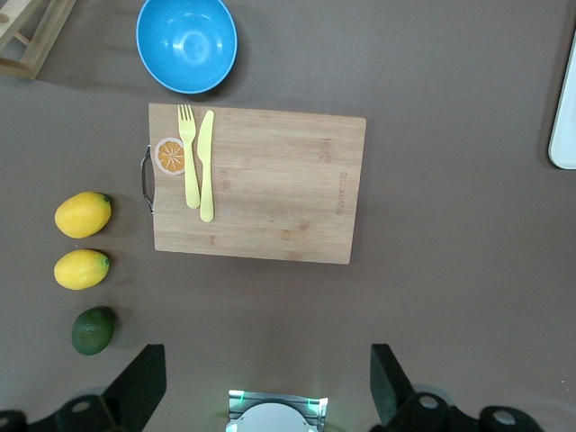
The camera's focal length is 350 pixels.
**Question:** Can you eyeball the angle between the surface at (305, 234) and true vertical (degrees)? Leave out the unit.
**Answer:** 88

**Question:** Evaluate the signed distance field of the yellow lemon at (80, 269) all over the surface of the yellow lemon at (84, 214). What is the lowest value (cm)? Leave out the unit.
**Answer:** 2.6

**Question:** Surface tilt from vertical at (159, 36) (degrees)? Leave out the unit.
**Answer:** 45

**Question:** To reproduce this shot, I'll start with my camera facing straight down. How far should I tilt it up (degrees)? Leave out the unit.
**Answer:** 15

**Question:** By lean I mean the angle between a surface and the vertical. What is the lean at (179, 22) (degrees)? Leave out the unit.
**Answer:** 68

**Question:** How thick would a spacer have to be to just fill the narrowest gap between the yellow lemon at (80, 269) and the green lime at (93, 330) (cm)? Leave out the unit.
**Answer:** 5.1

